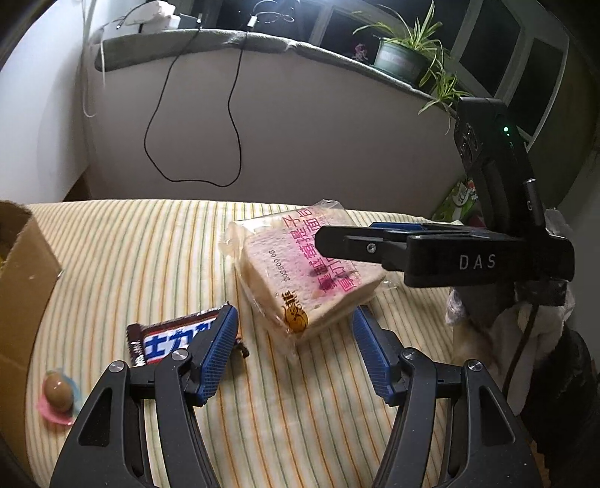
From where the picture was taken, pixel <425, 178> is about 66.8 cm away.
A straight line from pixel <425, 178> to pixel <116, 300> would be 83.3 cm long.
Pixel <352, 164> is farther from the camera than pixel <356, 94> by 15.7 cm.
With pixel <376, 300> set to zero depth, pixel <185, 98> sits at 15.2 cm.
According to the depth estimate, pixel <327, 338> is 16.3 cm from the camera.
